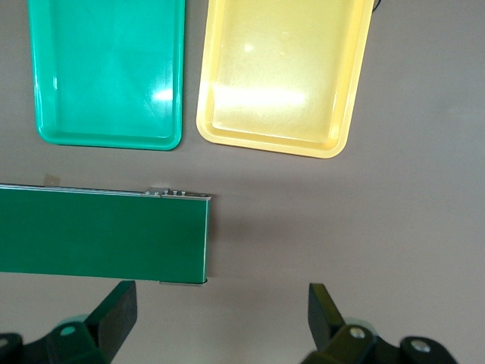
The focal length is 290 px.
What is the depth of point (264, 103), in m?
0.527
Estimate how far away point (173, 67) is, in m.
0.511
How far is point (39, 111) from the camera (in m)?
0.504
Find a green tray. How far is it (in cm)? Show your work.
Location: (108, 56)
Endpoints: (33, 75), (182, 75)
Size in the image = 182 - 33 = 149 px
Actual size ≈ 25.1 cm
Depth = focal length * actual size / size in the image = 290 * 25.1 / 149 = 48.9 cm
